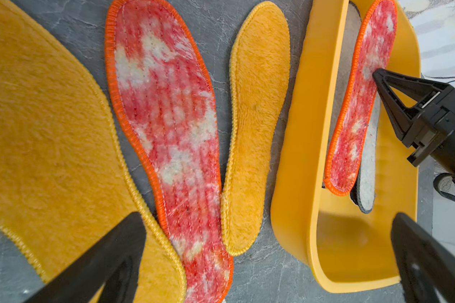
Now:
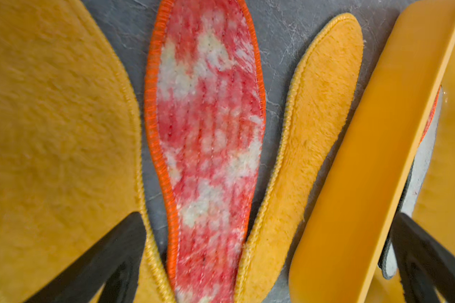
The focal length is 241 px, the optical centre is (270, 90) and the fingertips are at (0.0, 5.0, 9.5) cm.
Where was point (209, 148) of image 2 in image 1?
[171, 121]
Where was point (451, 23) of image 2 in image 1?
out of view
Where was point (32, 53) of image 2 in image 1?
[18, 70]
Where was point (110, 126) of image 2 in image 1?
[87, 113]
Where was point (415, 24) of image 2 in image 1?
out of view
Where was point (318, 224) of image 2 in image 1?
[284, 174]
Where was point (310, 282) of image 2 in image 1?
[289, 227]
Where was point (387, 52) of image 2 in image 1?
[309, 25]
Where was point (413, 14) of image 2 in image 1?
out of view
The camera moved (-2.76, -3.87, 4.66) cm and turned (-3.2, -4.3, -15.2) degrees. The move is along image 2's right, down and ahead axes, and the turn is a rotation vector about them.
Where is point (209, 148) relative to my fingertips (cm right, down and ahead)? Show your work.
Match in image 1: (171, 121)
Lens distortion: small
With the camera's turn undone = (171, 121) rotated by (3.2, 4.3, 15.2) degrees = (189, 83)
Parallax in y = 83 - 148 = -65 px
Pixels from centre = 83 - 90 = -7 px
Depth = (focal length × move down - pixels from centre × move ahead) / parallax = (241 × (-3.87) - (-7) × 4.66) / (-65) = (-932.67 - (-32.62)) / (-65) = -900.05 / (-65) = 13.8 cm
Right of the camera ≈ -3.5 cm
Down from the camera ≈ 3.1 cm
From the fingertips = (right, down, depth) - fingertips = (-3.5, 3.1, 13.8) - (0.0, 5.0, 9.5) = (-3.5, -1.9, 4.3) cm
Between the fingers? no
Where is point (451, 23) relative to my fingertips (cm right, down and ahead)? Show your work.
Match in image 1: out of view, so can't triangulate
Estimated depth ≈ 20.3 cm
Right of the camera ≈ 15.3 cm
Down from the camera ≈ -5.3 cm
From the fingertips = (right, down, depth) - fingertips = (15.3, -5.3, 20.3) - (0.0, 5.0, 9.5) = (15.3, -10.3, 10.8) cm
Between the fingers? no
